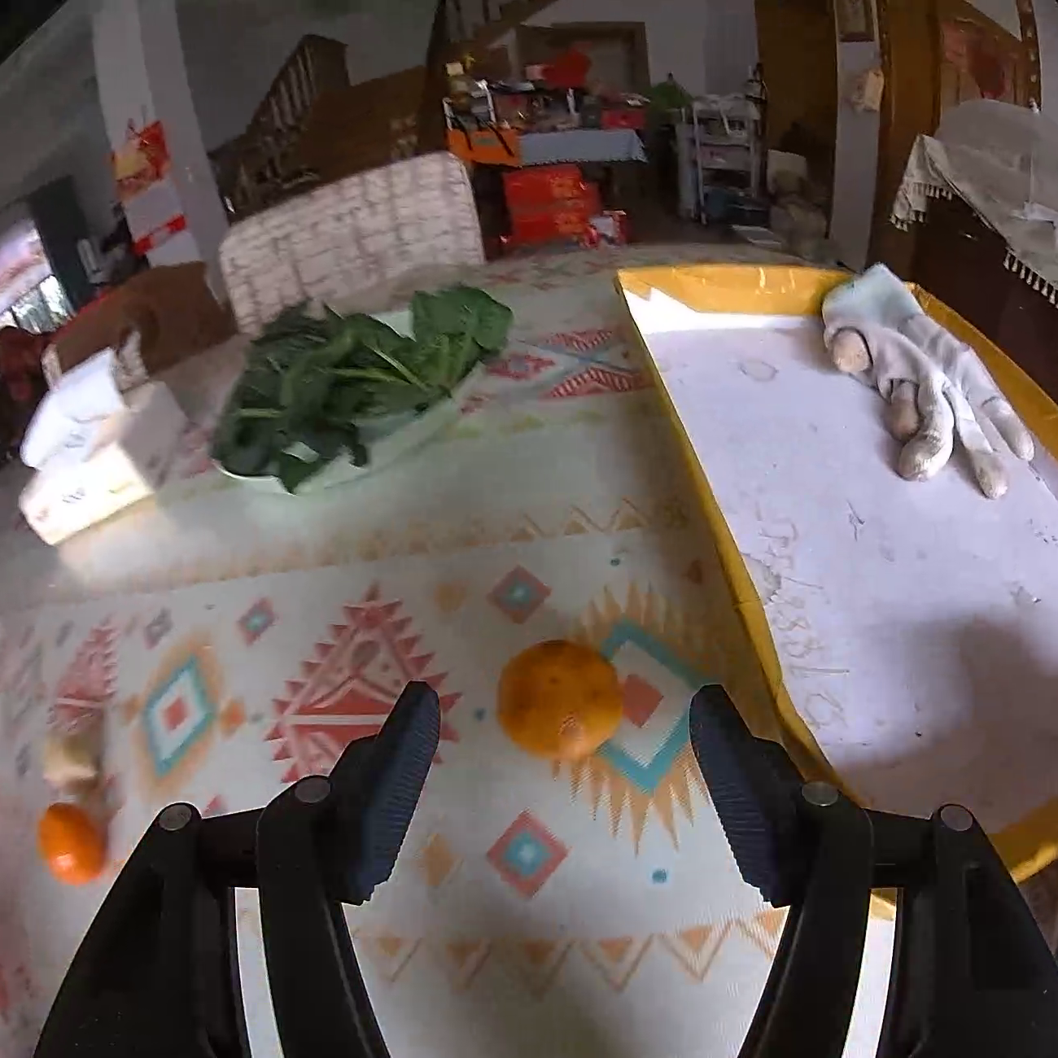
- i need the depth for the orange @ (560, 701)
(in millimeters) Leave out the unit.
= 120
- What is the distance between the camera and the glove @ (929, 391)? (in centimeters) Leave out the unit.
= 18.6
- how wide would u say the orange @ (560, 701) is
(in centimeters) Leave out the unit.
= 3.4
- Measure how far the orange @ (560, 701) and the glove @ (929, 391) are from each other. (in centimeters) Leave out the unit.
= 22.6
